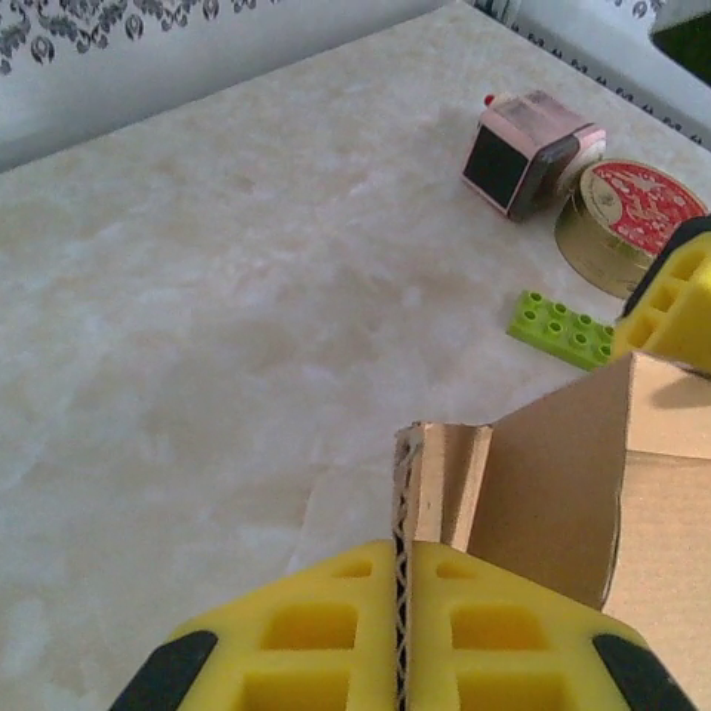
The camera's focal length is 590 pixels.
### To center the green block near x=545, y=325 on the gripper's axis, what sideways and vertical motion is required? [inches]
Go 3.2 inches right and 2.3 inches down.

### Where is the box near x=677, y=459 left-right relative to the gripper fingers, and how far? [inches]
It comes to 2.3 inches right.

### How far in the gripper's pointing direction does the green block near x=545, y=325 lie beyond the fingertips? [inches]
9.6 inches.

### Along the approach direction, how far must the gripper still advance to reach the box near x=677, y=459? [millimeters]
34 millimeters or so.

